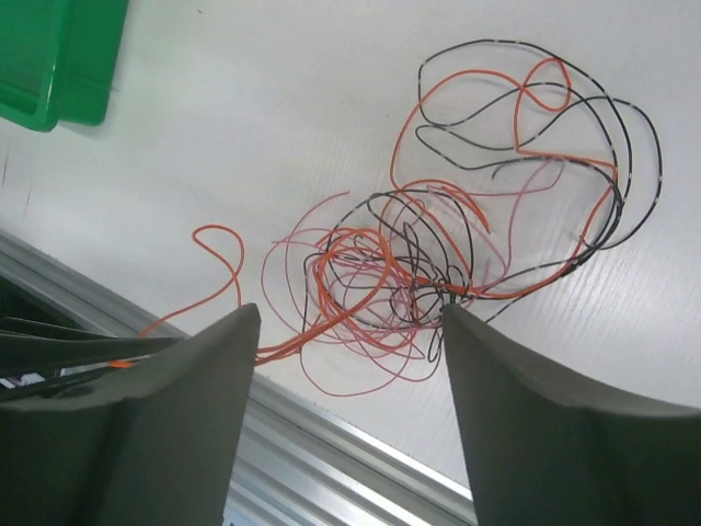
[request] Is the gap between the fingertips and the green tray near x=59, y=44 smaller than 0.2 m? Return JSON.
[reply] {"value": false}
